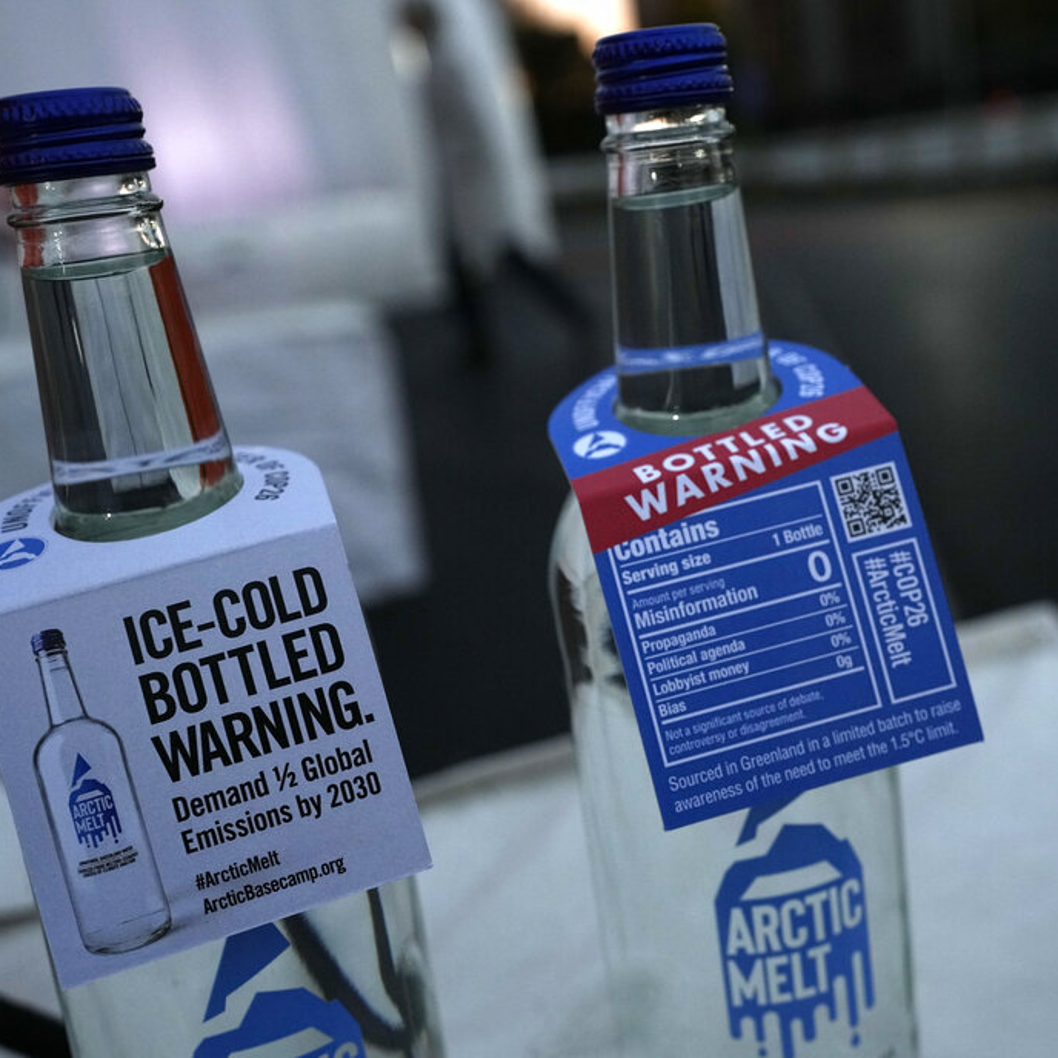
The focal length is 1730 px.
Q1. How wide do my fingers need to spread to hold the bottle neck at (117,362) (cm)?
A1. 3

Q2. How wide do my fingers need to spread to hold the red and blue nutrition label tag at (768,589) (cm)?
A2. 7

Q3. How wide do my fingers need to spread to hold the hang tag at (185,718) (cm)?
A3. 7

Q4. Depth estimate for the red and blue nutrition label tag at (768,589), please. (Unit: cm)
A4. 35

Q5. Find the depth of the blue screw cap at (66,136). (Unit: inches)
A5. 12

